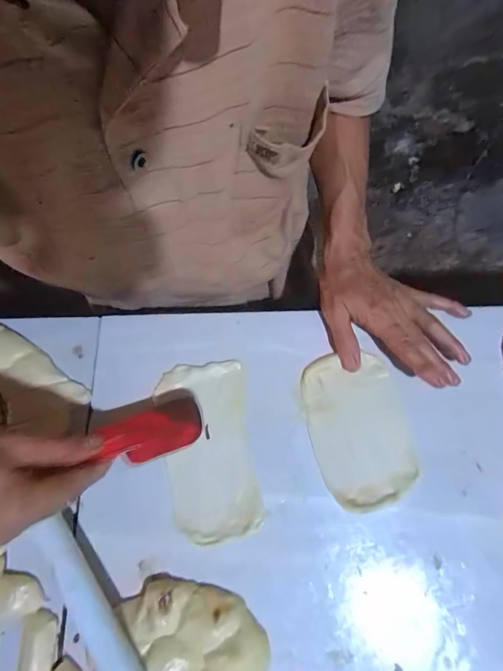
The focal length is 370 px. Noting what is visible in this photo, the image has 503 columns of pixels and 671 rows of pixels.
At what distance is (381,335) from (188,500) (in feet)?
0.780

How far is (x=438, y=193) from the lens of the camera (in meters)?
0.734

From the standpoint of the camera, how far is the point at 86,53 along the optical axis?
0.179m

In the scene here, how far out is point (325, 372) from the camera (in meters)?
0.366

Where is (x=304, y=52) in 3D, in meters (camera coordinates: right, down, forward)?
(0.035, -0.190, 0.247)

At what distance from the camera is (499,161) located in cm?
65.7

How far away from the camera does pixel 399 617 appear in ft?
1.017

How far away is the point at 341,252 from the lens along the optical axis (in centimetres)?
38.1

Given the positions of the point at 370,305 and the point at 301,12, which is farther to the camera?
the point at 370,305

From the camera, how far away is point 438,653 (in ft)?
0.985

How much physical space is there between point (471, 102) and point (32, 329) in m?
0.671

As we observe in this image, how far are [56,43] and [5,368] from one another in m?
0.319

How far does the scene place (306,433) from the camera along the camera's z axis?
1.166 feet

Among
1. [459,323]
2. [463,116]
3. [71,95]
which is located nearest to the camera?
[71,95]

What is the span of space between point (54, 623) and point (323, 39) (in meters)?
0.502

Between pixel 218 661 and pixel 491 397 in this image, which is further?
pixel 491 397

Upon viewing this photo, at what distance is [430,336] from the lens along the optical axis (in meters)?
0.355

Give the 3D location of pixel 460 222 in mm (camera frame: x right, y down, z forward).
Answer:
(467, -253, 822)

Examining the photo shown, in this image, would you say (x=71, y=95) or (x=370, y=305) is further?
(x=370, y=305)

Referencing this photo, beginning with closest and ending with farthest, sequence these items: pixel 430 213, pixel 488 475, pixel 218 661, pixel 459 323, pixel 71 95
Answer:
pixel 71 95 → pixel 218 661 → pixel 488 475 → pixel 459 323 → pixel 430 213

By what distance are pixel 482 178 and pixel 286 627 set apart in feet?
2.546

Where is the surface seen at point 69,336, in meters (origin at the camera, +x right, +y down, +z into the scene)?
(-0.198, 0.001, 0.401)

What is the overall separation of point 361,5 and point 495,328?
0.306 metres
